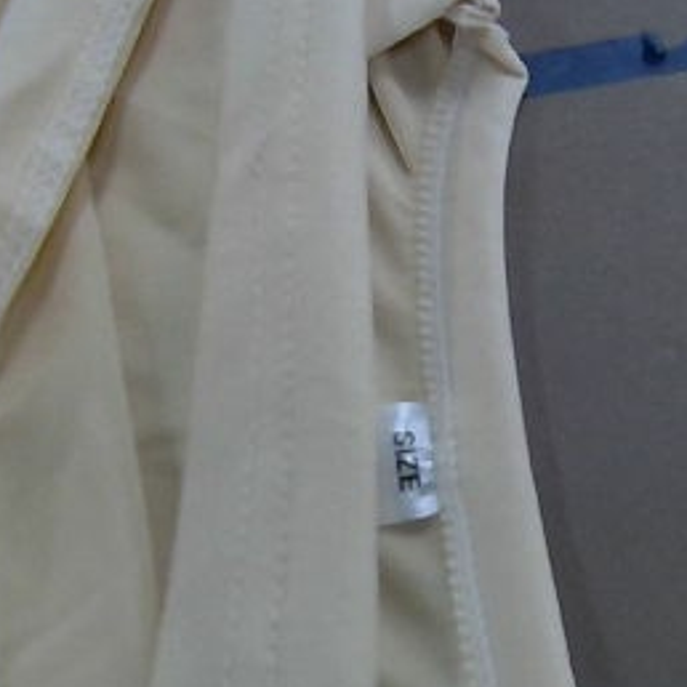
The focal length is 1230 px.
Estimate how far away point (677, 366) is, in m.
0.205
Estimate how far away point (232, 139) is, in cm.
20.4
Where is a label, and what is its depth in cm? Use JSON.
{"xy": [406, 464], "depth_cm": 19.4}
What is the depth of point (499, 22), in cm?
23.7
